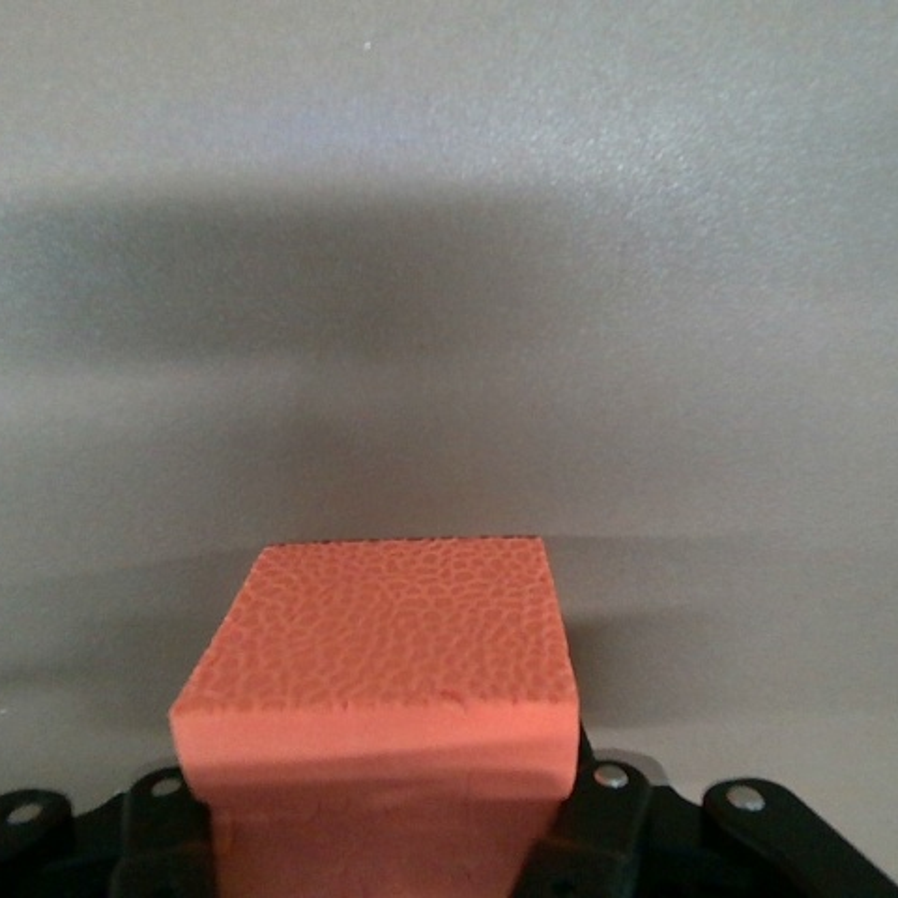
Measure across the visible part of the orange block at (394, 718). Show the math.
Real size ≈ 6.1 cm
Edges: (171, 718), (577, 718)
Size in the image = 577 - 171 = 406 px
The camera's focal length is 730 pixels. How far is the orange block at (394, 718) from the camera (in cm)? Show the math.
Distance from the camera = focal length · real size / size in the image = 730 · 6.1 / 406 = 11.0 cm
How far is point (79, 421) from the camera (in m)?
0.138
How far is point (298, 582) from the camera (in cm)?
14.2
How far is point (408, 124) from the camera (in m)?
0.122
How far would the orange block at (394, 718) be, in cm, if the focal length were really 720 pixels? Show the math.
Distance from the camera = focal length · real size / size in the image = 720 · 6.1 / 406 = 10.8 cm
